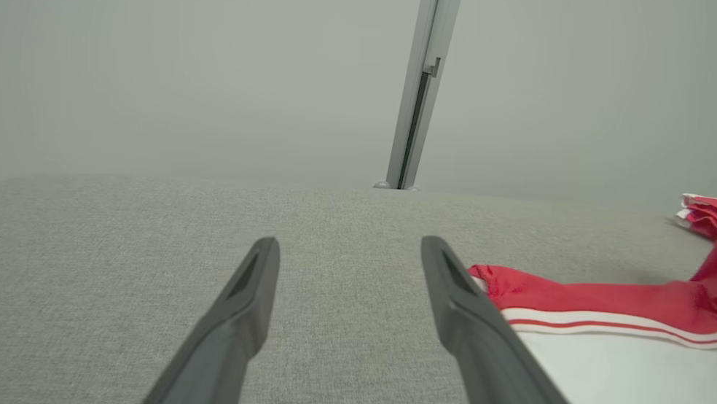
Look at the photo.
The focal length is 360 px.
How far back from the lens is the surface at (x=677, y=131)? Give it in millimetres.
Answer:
760
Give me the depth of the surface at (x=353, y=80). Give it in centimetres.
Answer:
68.2
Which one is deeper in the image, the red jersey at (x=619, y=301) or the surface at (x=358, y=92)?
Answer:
surface at (x=358, y=92)
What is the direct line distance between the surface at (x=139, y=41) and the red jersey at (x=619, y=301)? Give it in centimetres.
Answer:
76.8
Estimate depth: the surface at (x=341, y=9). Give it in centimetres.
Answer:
62.4
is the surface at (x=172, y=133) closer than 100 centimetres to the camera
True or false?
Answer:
true
